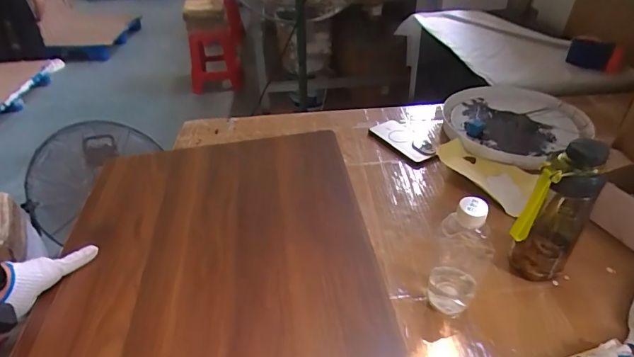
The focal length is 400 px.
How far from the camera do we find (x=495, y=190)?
75.3cm

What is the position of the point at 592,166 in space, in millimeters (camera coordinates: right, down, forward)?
(340, -14, 498)

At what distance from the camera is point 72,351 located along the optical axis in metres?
0.526

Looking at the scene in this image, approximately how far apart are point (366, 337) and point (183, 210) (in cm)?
41.1

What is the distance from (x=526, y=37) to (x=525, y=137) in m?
0.660

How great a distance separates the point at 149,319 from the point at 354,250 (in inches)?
12.26

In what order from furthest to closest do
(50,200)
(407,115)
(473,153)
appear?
(50,200) > (407,115) > (473,153)

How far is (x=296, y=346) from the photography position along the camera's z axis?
52.9 centimetres

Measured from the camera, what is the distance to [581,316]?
0.574 metres

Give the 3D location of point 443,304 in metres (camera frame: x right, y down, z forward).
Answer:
(0.177, 0.176, 0.564)

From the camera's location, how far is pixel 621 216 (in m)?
0.638

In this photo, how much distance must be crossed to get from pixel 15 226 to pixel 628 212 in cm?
140.5

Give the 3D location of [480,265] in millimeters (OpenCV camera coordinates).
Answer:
(217, 116, 535)

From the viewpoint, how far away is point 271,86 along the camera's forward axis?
8.286 ft

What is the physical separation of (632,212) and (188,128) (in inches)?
35.69

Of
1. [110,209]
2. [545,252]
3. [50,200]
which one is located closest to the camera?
[545,252]

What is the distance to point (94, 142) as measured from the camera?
5.347 feet

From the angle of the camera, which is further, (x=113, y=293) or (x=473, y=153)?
(x=473, y=153)

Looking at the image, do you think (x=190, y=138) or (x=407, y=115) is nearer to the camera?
(x=190, y=138)

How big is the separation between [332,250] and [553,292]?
0.337m

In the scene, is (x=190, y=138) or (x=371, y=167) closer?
(x=371, y=167)

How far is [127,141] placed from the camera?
1.598 m

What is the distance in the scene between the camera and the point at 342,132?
944 millimetres
